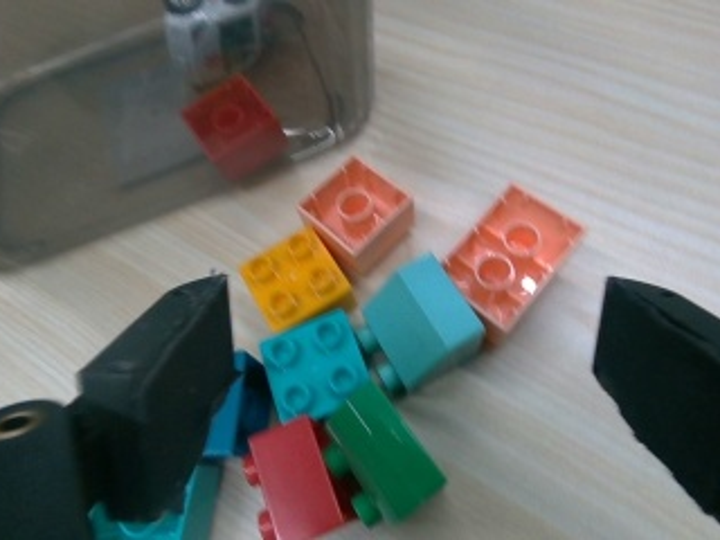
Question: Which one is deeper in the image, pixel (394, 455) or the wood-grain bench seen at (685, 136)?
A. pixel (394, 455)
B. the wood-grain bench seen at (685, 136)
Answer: B

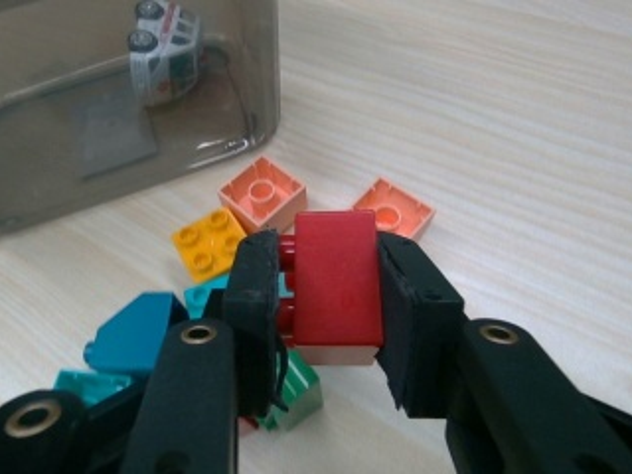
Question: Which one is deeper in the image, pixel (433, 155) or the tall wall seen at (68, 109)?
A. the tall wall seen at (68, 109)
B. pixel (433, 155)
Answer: B

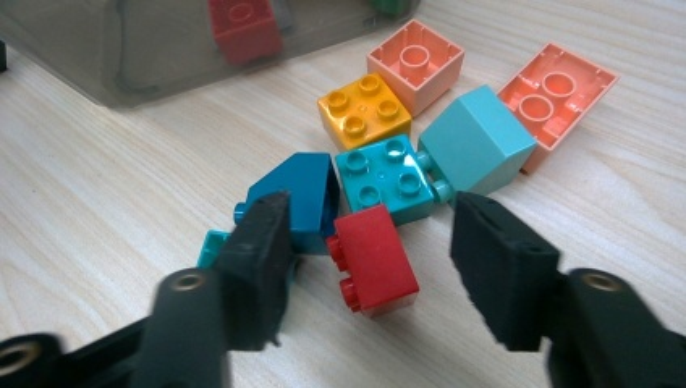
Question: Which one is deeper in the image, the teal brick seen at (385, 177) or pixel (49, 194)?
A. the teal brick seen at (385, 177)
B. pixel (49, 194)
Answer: B

